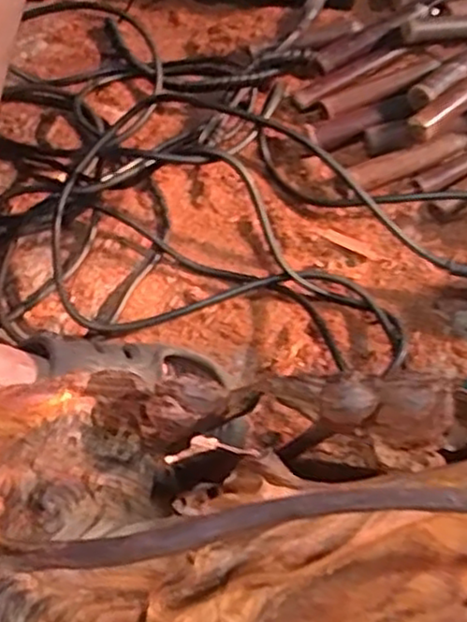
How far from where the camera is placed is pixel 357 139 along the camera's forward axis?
1.898ft

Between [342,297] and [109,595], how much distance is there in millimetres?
298

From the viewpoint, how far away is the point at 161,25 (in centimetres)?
70.0

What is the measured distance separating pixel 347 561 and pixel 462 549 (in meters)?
0.04

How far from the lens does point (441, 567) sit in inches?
7.87

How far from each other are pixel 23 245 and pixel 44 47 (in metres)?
0.25

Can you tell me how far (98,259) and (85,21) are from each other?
0.30 meters

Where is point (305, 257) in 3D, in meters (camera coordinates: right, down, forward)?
(0.056, -0.042, 0.529)

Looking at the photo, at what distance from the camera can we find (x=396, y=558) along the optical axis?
0.21m

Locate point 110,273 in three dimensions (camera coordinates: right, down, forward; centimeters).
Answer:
(-9.3, -3.0, 53.9)

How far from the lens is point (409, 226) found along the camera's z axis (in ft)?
1.77

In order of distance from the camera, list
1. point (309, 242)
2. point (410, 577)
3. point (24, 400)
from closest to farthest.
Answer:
point (410, 577) → point (24, 400) → point (309, 242)

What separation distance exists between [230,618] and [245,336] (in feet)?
1.00

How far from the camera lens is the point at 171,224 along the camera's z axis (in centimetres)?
56.0

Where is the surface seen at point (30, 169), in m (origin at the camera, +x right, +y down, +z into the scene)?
(-0.172, -0.121, 0.599)

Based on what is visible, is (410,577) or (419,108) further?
(419,108)

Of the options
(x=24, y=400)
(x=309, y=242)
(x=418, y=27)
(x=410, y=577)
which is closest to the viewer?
(x=410, y=577)

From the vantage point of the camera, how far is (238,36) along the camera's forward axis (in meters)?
0.66

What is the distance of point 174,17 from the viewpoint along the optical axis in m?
0.70

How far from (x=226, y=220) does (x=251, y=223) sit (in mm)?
23

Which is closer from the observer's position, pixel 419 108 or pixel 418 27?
pixel 419 108

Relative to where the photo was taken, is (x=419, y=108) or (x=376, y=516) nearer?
(x=376, y=516)

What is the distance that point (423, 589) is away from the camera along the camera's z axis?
0.647ft
